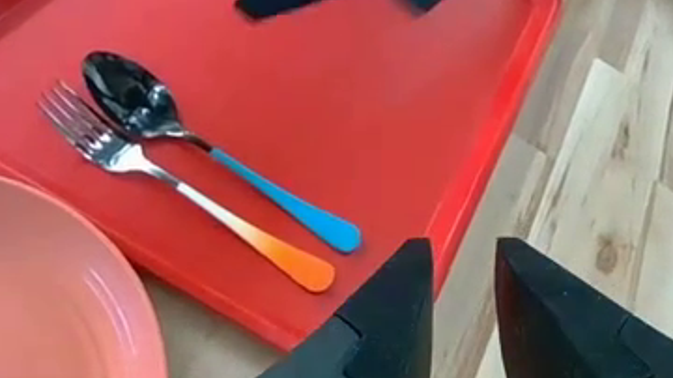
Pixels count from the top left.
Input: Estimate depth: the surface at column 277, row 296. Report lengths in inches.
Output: 14.8 inches
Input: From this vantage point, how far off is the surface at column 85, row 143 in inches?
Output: 15.3 inches
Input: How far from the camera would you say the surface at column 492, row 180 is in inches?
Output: 18.1 inches
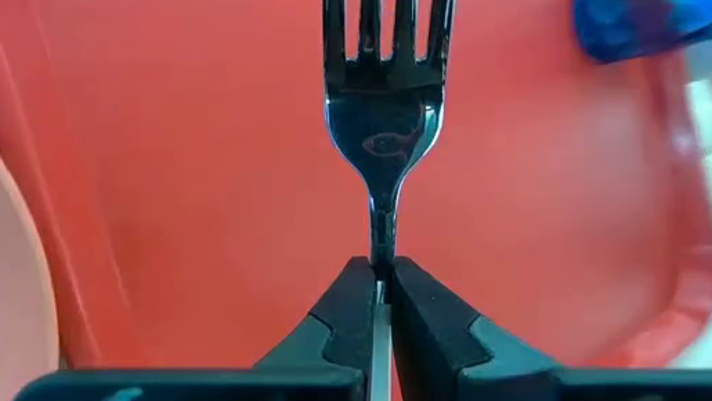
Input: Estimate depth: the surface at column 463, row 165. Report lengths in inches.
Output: 10.5 inches
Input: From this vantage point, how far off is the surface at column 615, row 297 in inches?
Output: 13.4 inches
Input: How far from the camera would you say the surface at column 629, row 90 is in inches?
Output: 14.3 inches
